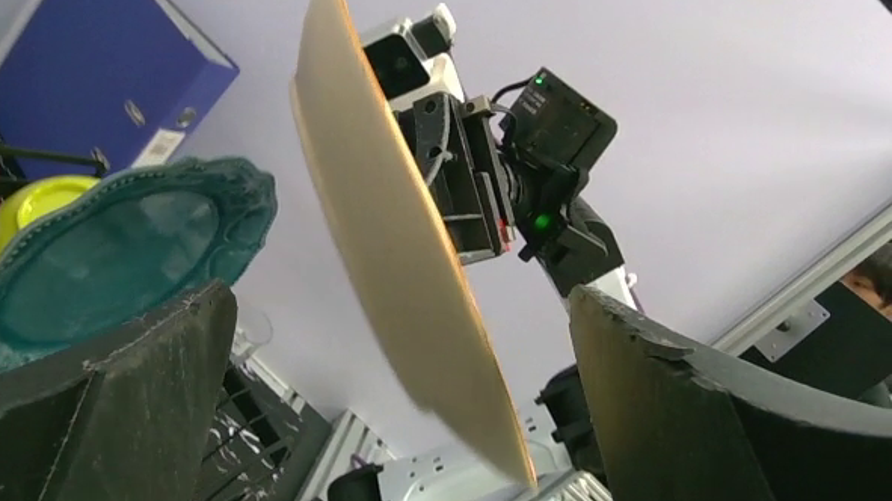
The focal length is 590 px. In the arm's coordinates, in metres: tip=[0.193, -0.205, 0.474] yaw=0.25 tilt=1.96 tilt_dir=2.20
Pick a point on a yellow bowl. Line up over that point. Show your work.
Yellow bowl: at (44, 195)
Going straight down, the gripper lands at: (403, 291)
Gap right in the image ≈ -0.145 m
Gap up in the image ≈ 0.226 m
Image right, in the arm's axes = (cos(yaw), sin(yaw)) = (cos(0.25), sin(0.25)) = (0.969, 0.247)
Image up, in the arm's axes = (-sin(yaw), cos(yaw)) = (-0.247, 0.969)
Move = gap right × image right + gap up × image up = -0.145 × (0.969, 0.247) + 0.226 × (-0.247, 0.969) = (-0.196, 0.183) m
Target = tip + move = (0.193, -0.205) + (-0.196, 0.183) = (-0.003, -0.022) m
Distance to move = √((-0.196)² + 0.183²) = 0.268 m
Already lined up (within 0.02 m)? 0.268 ≥ 0.02, so no
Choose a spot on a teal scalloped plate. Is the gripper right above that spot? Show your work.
Teal scalloped plate: at (159, 231)
Going straight down, the gripper lands at: (403, 291)
Gap right in the image ≈ -0.072 m
Gap up in the image ≈ 0.195 m
Image right, in the arm's axes = (cos(yaw), sin(yaw)) = (cos(0.25), sin(0.25)) = (0.969, 0.247)
Image up, in the arm's axes = (-sin(yaw), cos(yaw)) = (-0.247, 0.969)
Move = gap right × image right + gap up × image up = -0.072 × (0.969, 0.247) + 0.195 × (-0.247, 0.969) = (-0.118, 0.171) m
Target = tip + move = (0.193, -0.205) + (-0.118, 0.171) = (0.075, -0.034) m
Distance to move = √((-0.118)² + 0.171²) = 0.208 m
Lined up (within 0.02 m)? 0.208 ≥ 0.02, so no
